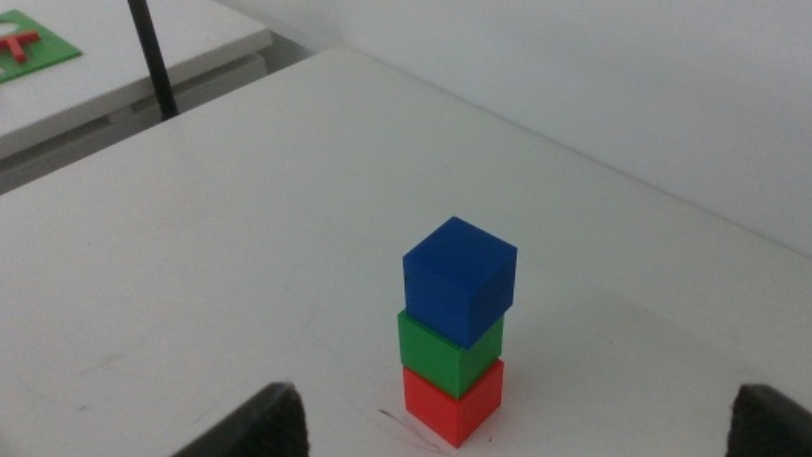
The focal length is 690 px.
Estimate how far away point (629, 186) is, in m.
0.714
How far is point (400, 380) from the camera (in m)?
0.534
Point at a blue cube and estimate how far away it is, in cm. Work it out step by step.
Pixel: (459, 266)
Opposite edges: (429, 327), (486, 232)
Size in the image = sqrt((486 - 429)^2 + (327 - 232)^2) = 111 px
Actual size: about 6.9 cm
Depth = focal length * actual size / size in the image = 690 * 6.9 / 111 = 42.9 cm
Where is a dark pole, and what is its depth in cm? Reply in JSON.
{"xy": [165, 91], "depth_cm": 81.9}
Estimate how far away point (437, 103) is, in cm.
81.7
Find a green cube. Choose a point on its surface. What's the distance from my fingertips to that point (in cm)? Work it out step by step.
Where the fingertips would meet: at (523, 429), depth: about 11.9 cm
Green cube: at (448, 365), depth: about 44.2 cm
Ahead = object depth - fingertip depth = 44.2 - 11.9 = 32.3 cm
Right of the fingertips: about -3.0 cm
Down from the fingertips: about 4.6 cm
Straight-line distance = sqrt(ahead^2 + right^2 + down^2) = sqrt(32.3^2 + (-3.0)^2 + 4.6^2) = 32.8 cm
